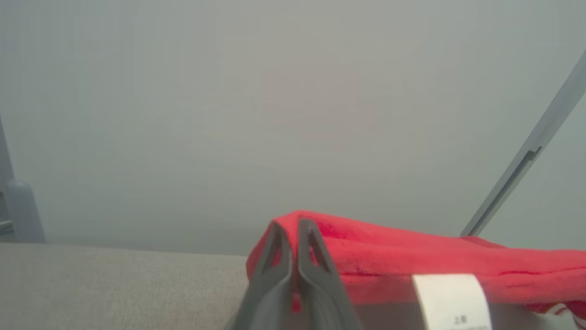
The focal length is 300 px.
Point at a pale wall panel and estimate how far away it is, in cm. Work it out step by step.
Location: (276, 96)
Opposite edges: (0, 115), (540, 115)
Size in pixels = 540 − 0 = 540 px
Real size ≈ 92.2 cm
Depth = focal length × real size ÷ size in pixels = 300 × 92.2 ÷ 540 = 51.2 cm
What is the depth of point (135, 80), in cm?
42.0
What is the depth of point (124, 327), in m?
0.23
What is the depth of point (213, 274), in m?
0.30
